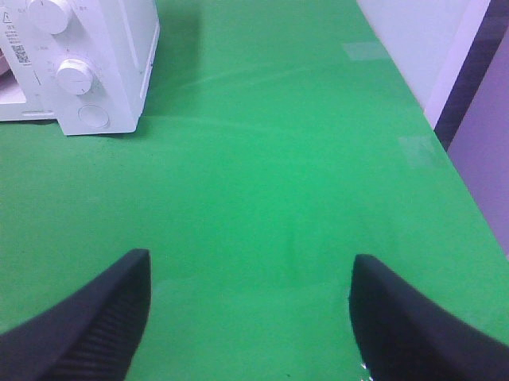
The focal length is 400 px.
(1) Which way should the camera pan to push the round button seen at <94, 117> out of the frame as quickly as possible: right or left?
Solution: right
(2) Compared with the white dial knob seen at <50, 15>, does the round button seen at <94, 117> have more room between it and the photo's bottom edge?
Solution: no
